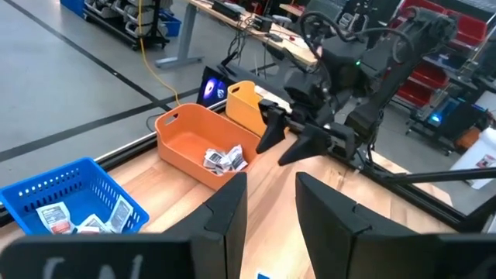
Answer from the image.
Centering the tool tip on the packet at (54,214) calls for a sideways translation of 0.291 m left.
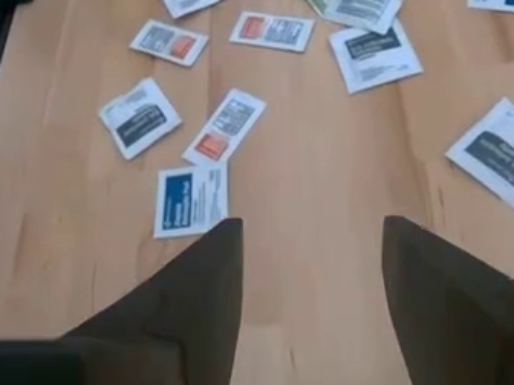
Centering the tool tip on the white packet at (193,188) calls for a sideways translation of 0.063 m left.
